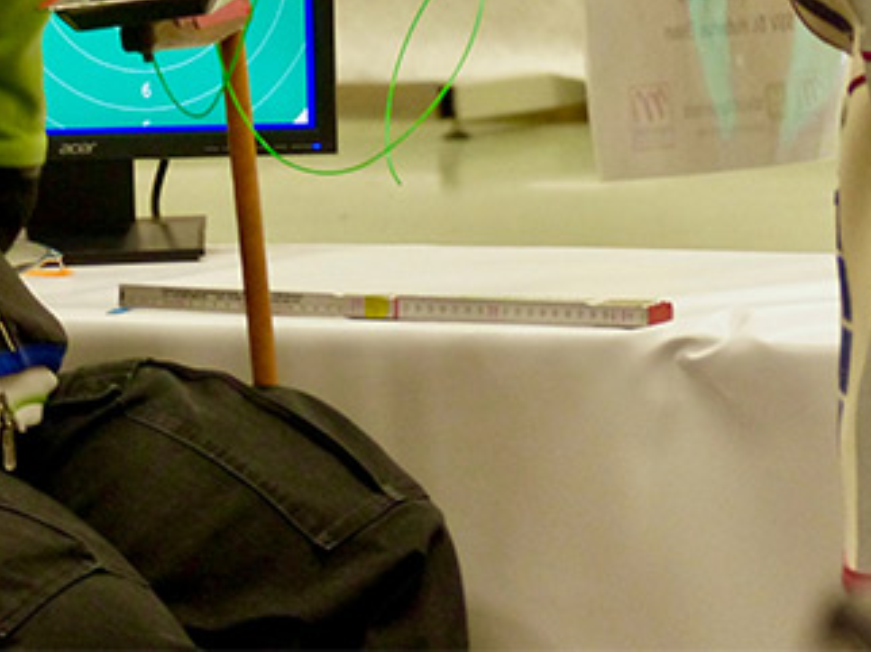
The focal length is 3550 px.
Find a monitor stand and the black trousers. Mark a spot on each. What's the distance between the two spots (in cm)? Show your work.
Monitor stand: at (106, 217), depth ≈ 332.0 cm
Black trousers: at (20, 542), depth ≈ 241.6 cm
Gap across the image ≈ 17.2 cm
Depth gap = 332.0 - 241.6 = 90.4 cm
Total distance = √(gap across the image² + depth gap²) = √(17.2² + 90.4²) = 92.0 cm
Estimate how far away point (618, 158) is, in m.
2.966
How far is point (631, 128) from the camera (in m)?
2.973
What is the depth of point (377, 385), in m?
2.884
